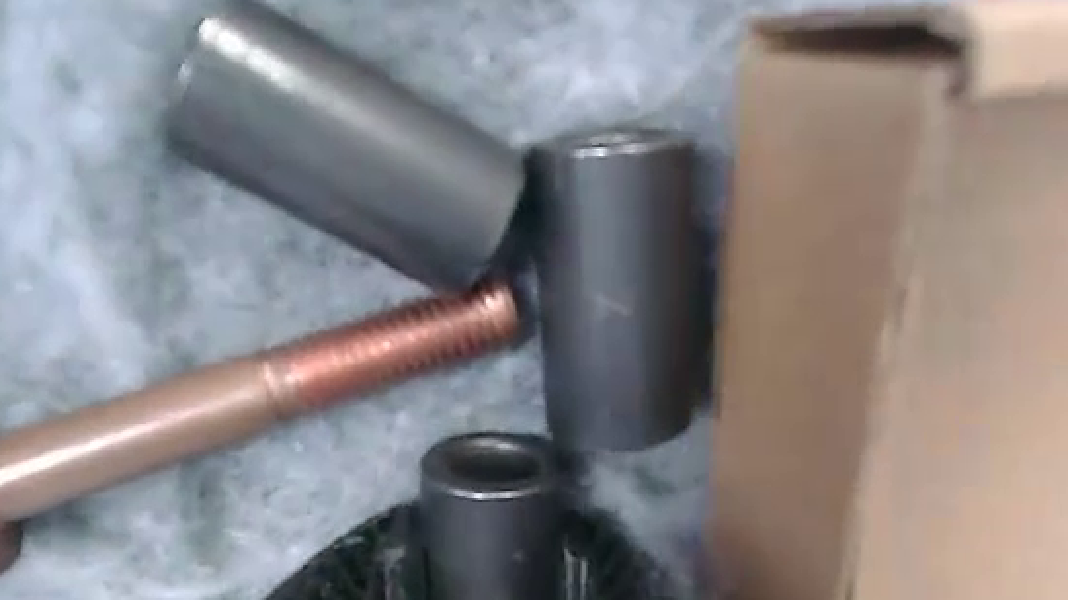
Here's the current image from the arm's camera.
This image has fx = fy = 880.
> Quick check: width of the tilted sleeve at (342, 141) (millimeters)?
about 19 millimeters
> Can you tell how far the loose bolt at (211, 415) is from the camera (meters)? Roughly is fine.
about 0.11 meters
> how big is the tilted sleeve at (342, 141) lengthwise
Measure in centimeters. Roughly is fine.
about 4 centimeters
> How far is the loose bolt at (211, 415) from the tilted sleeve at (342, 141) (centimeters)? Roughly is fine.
about 4 centimeters
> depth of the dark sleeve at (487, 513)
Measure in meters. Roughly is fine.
about 0.11 meters
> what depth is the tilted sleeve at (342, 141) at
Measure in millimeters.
about 98 millimeters
